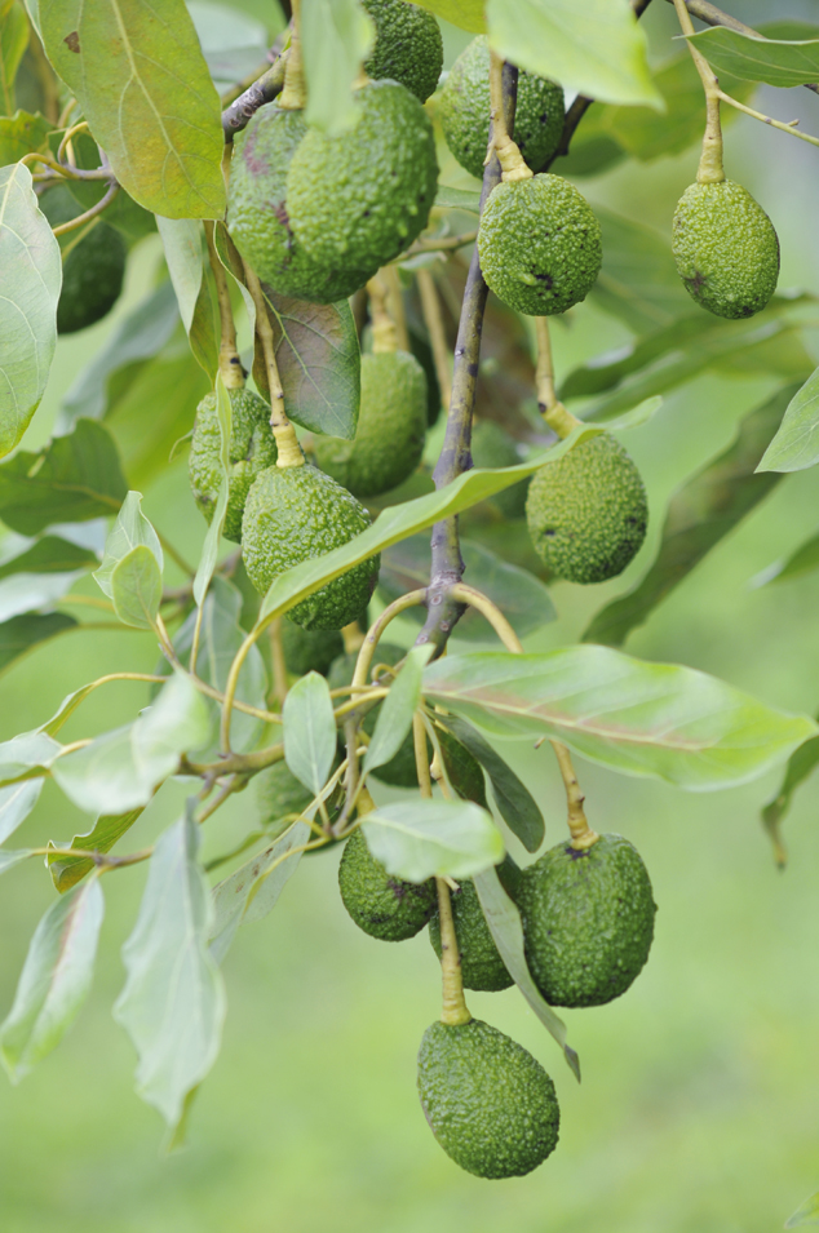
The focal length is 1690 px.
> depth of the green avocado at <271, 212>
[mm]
757 mm
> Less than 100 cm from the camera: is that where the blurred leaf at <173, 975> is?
yes
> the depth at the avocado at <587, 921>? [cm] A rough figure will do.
86 cm
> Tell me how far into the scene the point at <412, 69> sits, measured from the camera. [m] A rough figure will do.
0.86 m
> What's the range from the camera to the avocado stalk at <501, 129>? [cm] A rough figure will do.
86 cm
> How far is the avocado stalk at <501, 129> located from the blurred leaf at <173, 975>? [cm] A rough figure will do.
45 cm
